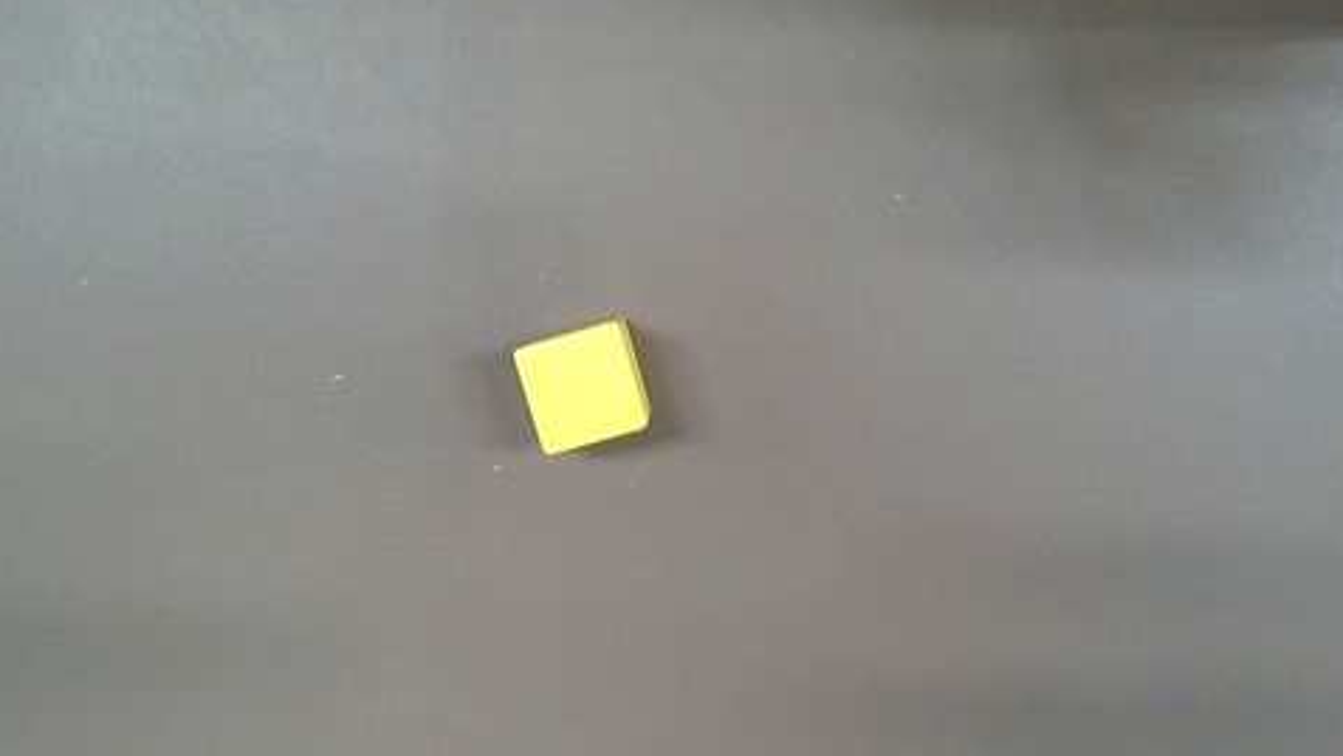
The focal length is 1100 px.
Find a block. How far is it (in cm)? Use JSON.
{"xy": [585, 385], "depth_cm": 48.8}
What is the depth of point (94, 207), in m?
0.52
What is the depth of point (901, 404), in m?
0.53
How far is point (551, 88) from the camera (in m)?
0.51
